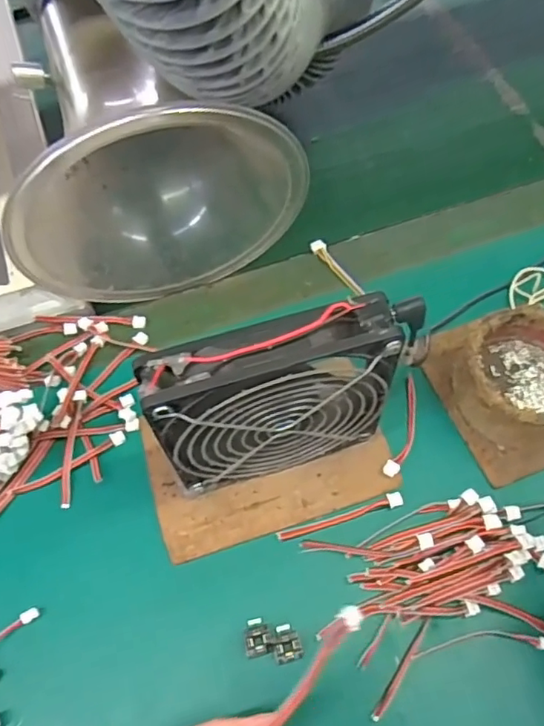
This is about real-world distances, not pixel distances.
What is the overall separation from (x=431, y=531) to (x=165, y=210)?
26.3cm

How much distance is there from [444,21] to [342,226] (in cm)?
27.0

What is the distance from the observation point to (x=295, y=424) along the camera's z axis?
288 millimetres

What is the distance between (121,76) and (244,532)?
0.291 m

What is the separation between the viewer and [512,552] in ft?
0.993

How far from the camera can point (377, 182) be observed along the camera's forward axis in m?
0.481

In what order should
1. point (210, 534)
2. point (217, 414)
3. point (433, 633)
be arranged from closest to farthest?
1. point (217, 414)
2. point (433, 633)
3. point (210, 534)

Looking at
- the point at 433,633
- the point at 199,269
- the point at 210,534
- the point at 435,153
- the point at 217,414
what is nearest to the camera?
the point at 217,414

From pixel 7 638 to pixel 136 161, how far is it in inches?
11.99

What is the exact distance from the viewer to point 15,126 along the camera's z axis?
49.5cm

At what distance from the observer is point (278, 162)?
1.080ft

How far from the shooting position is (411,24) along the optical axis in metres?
0.573

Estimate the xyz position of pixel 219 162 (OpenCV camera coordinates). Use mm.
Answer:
(-33, -127, 362)

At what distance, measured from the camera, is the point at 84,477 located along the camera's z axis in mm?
346

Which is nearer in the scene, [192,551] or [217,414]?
[217,414]

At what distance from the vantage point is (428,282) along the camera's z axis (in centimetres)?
40.2

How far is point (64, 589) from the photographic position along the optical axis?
0.315 meters

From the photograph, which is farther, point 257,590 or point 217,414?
point 257,590

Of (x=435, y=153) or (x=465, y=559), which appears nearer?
(x=465, y=559)

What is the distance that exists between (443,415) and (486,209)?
0.186m

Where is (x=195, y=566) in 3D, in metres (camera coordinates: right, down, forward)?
(-0.043, 0.116, 0.315)

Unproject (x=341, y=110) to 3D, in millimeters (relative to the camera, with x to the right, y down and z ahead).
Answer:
(62, -225, 508)

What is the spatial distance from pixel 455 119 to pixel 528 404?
0.893 ft
